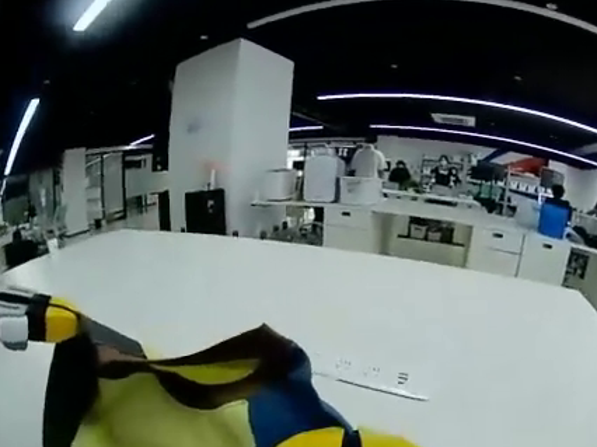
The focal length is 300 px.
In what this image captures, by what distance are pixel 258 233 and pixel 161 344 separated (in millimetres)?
2512

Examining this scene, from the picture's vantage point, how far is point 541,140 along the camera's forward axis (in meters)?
4.610

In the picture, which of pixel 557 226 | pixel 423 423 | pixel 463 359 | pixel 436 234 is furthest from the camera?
pixel 436 234

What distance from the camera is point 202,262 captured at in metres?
0.862

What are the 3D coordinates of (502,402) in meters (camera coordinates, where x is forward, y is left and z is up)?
(0.254, -0.254, -0.216)

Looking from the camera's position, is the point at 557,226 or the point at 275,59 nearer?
the point at 557,226

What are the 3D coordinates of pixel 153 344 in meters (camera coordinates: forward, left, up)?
(0.428, 0.253, -0.185)

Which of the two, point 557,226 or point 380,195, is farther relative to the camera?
point 380,195

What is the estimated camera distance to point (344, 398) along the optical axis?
30.4cm

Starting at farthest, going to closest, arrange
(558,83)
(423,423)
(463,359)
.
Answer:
(558,83), (463,359), (423,423)

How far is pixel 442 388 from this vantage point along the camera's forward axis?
0.302 metres

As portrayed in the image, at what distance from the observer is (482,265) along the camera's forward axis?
1.811 metres

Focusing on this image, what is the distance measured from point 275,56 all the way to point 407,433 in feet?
11.104

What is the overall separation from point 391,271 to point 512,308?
33.7cm

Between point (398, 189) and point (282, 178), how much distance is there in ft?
9.777

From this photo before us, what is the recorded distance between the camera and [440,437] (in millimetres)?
222

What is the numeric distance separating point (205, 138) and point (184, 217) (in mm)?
821

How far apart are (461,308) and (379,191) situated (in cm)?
197.3

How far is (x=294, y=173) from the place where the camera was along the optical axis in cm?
265.6

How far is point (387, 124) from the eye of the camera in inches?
233.61

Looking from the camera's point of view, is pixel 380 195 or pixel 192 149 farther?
pixel 192 149

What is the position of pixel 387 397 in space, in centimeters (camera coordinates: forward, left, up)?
(30.0, -10.5, -20.8)

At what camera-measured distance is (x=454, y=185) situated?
16.482ft
